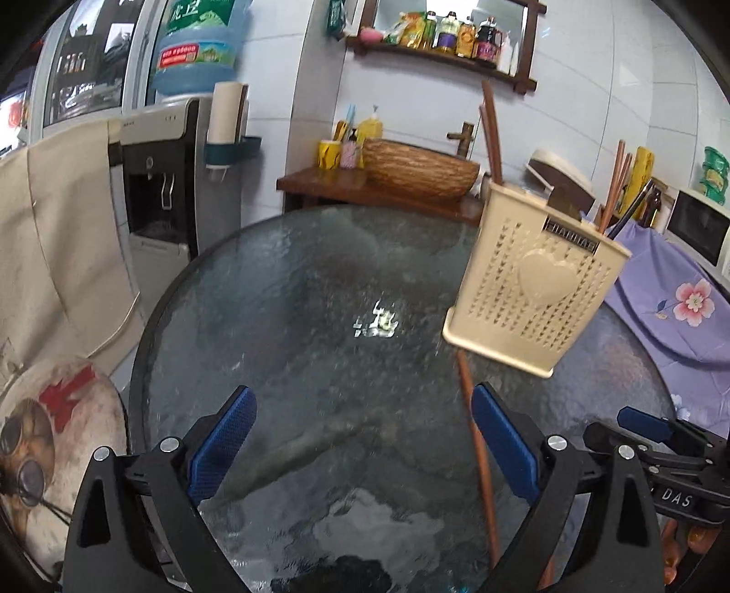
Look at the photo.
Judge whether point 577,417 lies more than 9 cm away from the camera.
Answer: yes
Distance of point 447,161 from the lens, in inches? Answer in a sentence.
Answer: Point 447,161 lies at roughly 26.3 in from the camera.
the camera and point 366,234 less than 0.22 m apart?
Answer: no
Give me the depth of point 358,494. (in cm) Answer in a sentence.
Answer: From the lens, point 358,494 is about 14.5 cm away.
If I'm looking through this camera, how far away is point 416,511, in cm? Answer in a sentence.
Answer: The depth of point 416,511 is 13.8 cm.
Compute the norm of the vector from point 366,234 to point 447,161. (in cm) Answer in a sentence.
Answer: distance from point 366,234 to point 447,161 is roughly 40.3 cm
